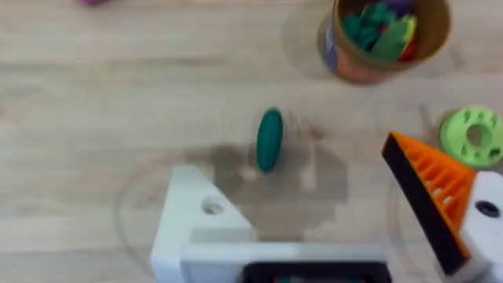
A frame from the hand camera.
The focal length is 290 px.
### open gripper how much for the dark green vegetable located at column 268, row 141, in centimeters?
About 3.4 cm across.

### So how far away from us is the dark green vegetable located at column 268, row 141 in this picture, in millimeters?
Maybe 376 mm.

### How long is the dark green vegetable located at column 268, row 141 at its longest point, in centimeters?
8.8 cm, roughly.

